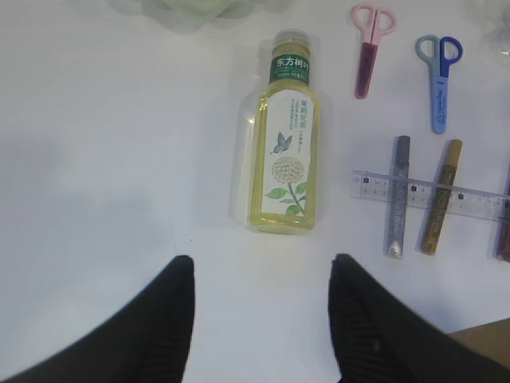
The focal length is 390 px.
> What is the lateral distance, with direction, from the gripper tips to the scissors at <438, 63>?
Right by 20.6 cm
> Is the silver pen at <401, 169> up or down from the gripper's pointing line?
Down
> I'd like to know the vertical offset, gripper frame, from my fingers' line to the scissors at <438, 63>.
Up by 3.3 cm
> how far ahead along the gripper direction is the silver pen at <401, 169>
28.7 cm
